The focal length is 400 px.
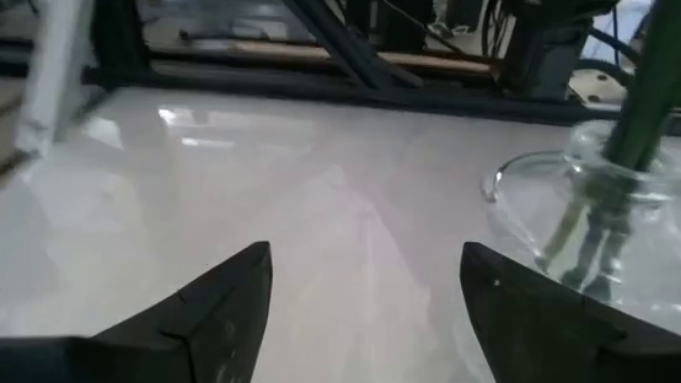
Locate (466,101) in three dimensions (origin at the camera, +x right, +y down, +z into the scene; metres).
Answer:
(0.105, -0.076, 0.334)

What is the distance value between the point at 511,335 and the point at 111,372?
73 millimetres

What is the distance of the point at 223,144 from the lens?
0.285 metres

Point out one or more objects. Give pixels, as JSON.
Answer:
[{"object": "clear glass vase", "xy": [596, 217]}]

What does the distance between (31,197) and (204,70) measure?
0.178 m

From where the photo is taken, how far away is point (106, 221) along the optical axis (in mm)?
216

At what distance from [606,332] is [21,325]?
0.207 metres

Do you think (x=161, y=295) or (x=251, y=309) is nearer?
(x=251, y=309)

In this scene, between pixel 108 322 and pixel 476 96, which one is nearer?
pixel 108 322

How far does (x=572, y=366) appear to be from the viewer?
0.213ft

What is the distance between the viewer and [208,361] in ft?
0.208

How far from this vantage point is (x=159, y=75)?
343mm

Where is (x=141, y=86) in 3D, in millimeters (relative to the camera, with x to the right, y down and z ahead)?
(-177, -94, 346)

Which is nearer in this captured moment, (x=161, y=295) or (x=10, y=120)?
(x=161, y=295)

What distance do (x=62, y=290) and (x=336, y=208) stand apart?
0.144 meters

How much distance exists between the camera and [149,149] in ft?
0.901

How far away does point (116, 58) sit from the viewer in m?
0.333

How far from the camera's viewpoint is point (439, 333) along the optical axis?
0.175 meters
